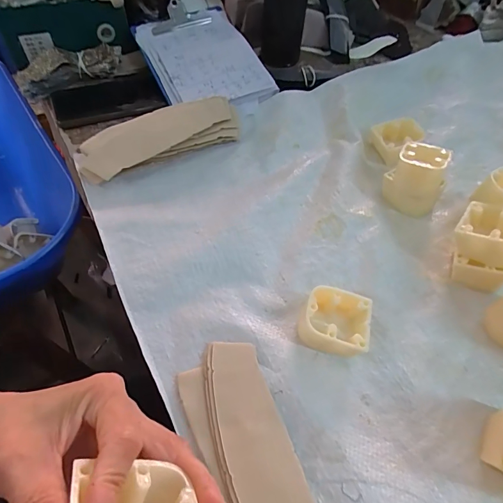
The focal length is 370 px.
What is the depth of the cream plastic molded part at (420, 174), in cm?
40.4
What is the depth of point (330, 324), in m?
0.308
